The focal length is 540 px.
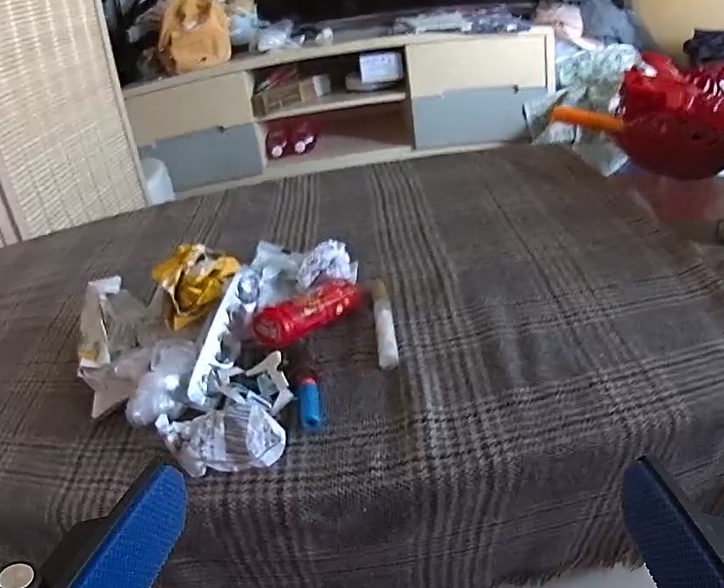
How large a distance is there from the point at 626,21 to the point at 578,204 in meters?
1.593

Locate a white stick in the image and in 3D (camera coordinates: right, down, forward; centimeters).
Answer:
(385, 323), at (1.8, 2.1, 39.5)

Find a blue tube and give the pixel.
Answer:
(311, 406)

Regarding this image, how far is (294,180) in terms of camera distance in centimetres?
71.2

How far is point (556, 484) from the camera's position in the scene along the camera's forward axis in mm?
294

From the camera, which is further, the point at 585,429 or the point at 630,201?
the point at 630,201

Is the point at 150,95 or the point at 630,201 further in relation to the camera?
the point at 150,95

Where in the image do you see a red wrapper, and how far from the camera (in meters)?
[310, 310], 0.379 meters

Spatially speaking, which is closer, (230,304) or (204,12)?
(230,304)

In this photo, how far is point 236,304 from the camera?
38.1 centimetres

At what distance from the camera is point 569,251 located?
0.463 metres

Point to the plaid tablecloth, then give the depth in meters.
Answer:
(532,310), 0.397 meters

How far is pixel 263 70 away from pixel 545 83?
3.057 ft

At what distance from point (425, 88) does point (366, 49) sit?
22.3cm

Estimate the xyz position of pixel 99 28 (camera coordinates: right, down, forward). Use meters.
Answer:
(-0.634, -0.636, 1.058)

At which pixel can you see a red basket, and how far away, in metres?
[684, 118], 0.514 metres

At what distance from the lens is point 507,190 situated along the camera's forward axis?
1.957ft

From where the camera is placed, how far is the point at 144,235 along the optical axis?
64.8 centimetres

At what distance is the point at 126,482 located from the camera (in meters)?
0.308

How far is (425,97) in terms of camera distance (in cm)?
161.4

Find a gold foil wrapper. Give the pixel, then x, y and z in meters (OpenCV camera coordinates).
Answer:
[192,279], at (-0.125, -0.011, 0.383)

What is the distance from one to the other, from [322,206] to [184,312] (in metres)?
0.281

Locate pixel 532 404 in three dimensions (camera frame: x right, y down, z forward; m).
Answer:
(0.106, 0.068, 0.317)
